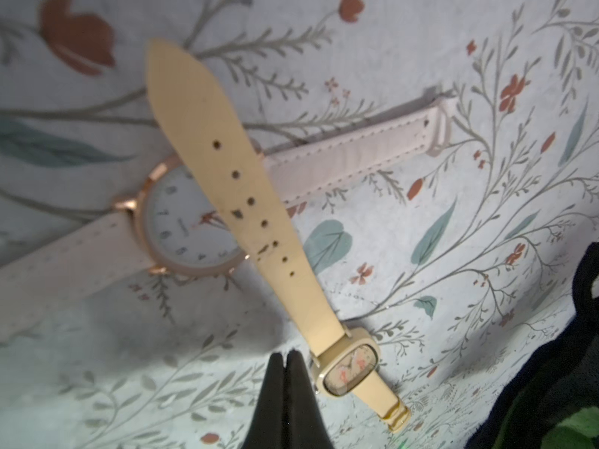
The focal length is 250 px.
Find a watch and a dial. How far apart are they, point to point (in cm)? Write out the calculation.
Watch: at (238, 176), depth ≈ 6.8 cm
Dial: at (355, 367), depth ≈ 12.2 cm
Offset in the image plane ≈ 8.9 cm
Depth offset = 12.2 - 6.8 = 5.4 cm
Total distance = √(offset in the image plane² + depth offset²) = √(8.9² + 5.4²) = 10.4 cm
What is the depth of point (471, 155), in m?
0.104
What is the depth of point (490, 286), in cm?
16.3
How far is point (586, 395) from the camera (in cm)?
15.4
